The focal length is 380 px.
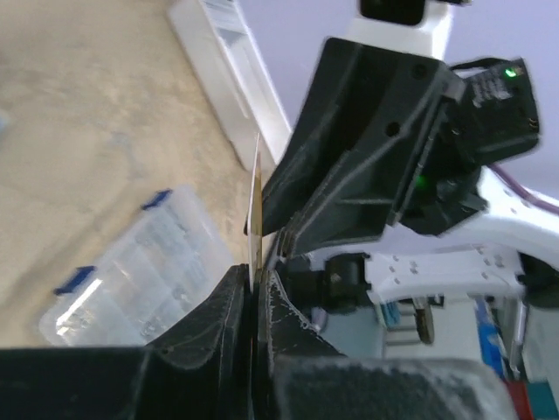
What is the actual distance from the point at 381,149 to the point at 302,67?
555mm

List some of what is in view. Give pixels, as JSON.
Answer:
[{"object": "clear plastic compartment box", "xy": [134, 271]}]

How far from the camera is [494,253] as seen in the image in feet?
1.60

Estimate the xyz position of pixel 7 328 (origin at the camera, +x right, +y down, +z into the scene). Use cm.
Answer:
(-19.8, 8.6, 26.8)

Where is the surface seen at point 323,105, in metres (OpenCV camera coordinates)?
(0.023, -0.055, 0.199)

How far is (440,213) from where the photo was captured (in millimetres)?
318

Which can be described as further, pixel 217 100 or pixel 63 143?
pixel 217 100

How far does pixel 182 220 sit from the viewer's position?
0.39 m

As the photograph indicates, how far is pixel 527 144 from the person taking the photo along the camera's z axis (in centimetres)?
25.9

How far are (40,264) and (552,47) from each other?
721mm

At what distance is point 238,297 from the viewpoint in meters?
0.10

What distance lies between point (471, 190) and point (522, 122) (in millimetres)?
83

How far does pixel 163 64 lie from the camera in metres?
0.47

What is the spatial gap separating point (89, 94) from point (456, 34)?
0.55m

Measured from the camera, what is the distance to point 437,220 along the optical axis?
0.32 meters

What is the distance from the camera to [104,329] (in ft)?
1.00

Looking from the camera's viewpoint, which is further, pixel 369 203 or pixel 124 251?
pixel 124 251
